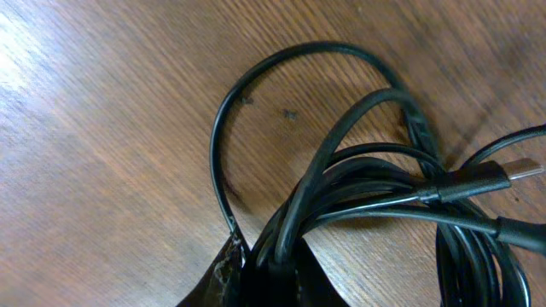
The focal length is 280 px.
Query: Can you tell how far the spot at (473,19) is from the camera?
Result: 10.0 cm
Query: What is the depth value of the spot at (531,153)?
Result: 11.3 cm
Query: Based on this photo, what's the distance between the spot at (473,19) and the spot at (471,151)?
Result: 5.0 cm
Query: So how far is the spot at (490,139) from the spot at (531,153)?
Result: 1.9 cm
